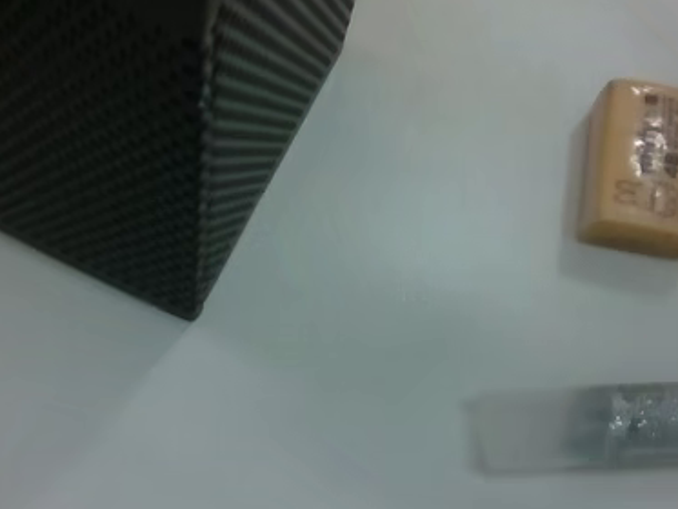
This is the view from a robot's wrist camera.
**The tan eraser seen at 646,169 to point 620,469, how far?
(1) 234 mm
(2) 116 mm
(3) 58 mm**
(3)

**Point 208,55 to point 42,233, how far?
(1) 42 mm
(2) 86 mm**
(2)

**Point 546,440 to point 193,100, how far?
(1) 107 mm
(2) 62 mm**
(1)

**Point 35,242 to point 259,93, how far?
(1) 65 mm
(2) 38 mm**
(1)

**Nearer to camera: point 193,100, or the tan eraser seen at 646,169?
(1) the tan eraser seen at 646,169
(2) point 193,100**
(2)

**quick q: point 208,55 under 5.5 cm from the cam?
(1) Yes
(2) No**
(2)

